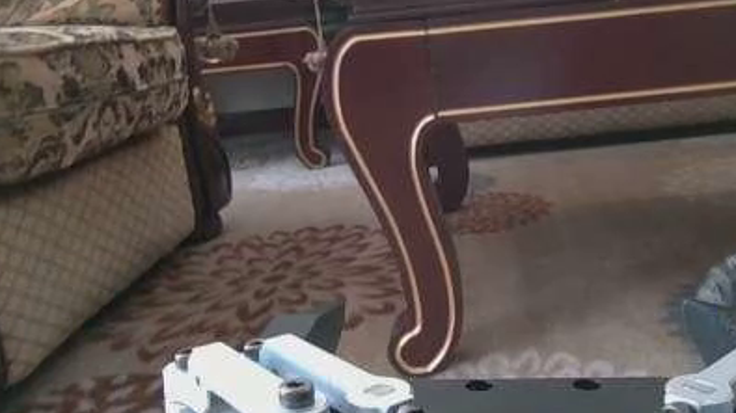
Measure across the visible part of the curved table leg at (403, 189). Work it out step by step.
Actual span ≈ 39.5 cm
Endpoints: (369, 36), (442, 365)
Apparent span = √((442 - 369)² + (365 - 36)²) = 337 px
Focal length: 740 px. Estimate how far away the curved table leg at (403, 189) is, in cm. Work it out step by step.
Depth = focal length × actual span / apparent span = 740 × 39.5 / 337 = 86.7 cm
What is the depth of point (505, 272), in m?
1.18
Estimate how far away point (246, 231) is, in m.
1.54
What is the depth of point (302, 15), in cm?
199.8
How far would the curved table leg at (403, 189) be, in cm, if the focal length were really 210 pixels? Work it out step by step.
Depth = focal length × actual span / apparent span = 210 × 39.5 / 337 = 24.6 cm
